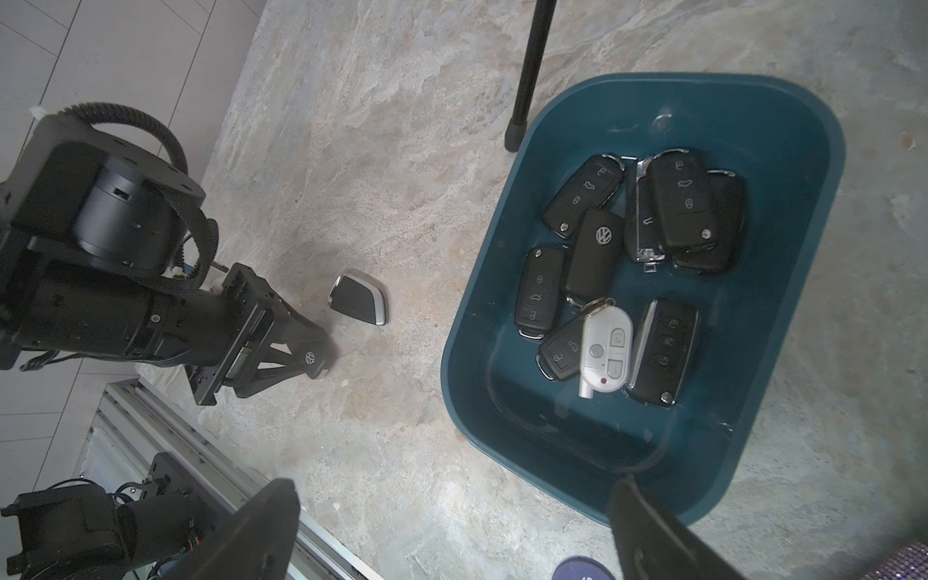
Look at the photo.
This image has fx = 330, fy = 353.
Gripper's trailing side when heading for the silver-edged fob, camera view: left or right?
Answer: right
If I put my fingers on the left side of the silver-edged fob, from the camera's view, are they between the silver-edged fob and the fobs?
Answer: no
Should the gripper head right in the camera's view if it wants to get sideways closer to the fobs?
Answer: yes
